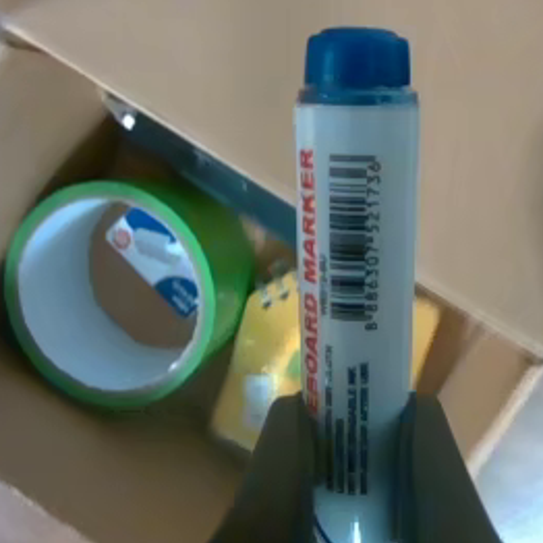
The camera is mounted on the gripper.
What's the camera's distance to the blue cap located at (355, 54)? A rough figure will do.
7 centimetres
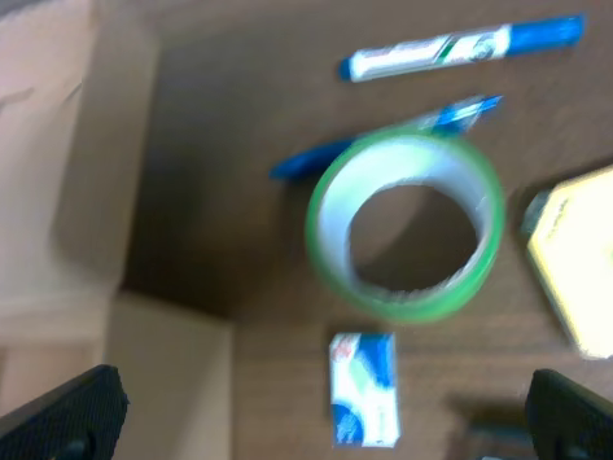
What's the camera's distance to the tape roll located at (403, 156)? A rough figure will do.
22 centimetres
